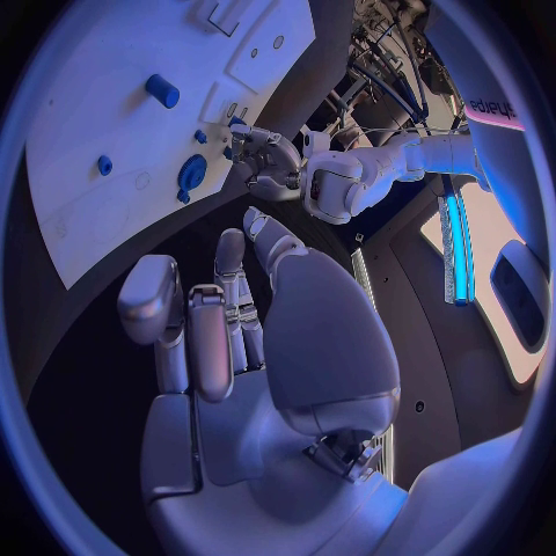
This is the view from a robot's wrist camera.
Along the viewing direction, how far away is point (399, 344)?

Judging by eye, point (399, 344) is 120 cm from the camera.

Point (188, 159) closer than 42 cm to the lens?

yep

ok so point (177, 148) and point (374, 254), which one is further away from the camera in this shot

In terms of distance to the camera, between point (177, 148) and point (374, 254) the larger belongs to point (374, 254).

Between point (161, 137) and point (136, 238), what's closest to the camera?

Between point (136, 238) and point (161, 137), the nearer to the camera turns out to be point (161, 137).

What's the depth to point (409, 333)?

Looking through the camera, point (409, 333) is about 116 cm away.

